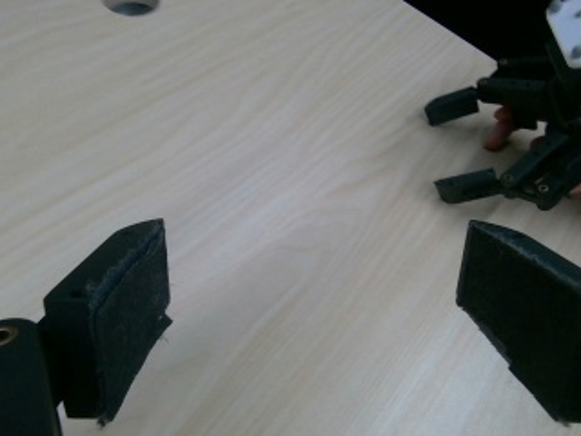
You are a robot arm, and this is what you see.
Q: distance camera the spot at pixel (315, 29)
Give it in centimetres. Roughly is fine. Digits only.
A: 38
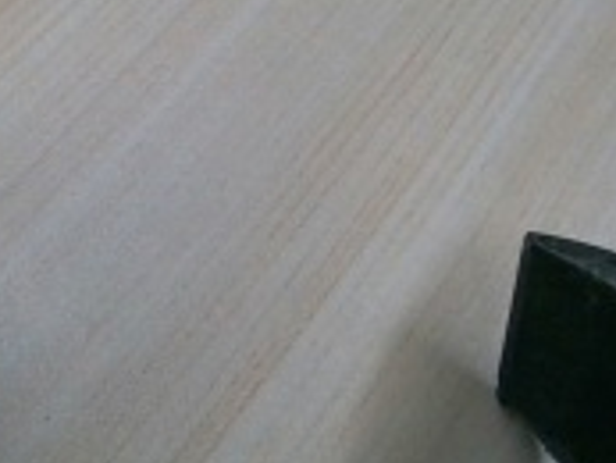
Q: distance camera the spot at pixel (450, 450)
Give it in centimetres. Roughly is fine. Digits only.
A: 11
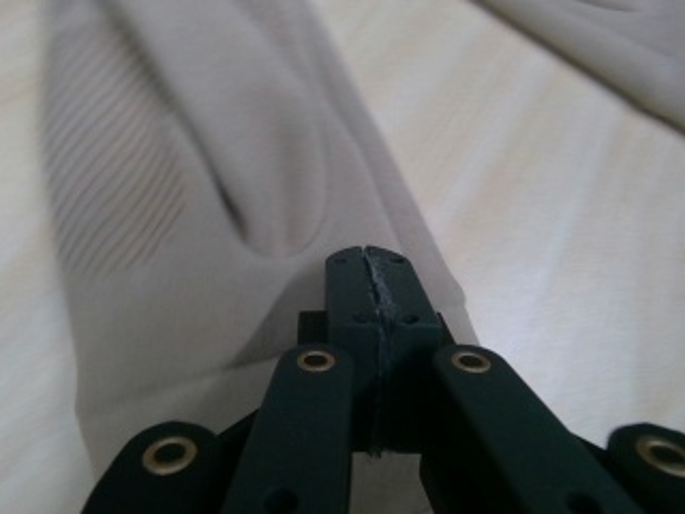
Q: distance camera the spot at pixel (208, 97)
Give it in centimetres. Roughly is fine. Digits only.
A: 12
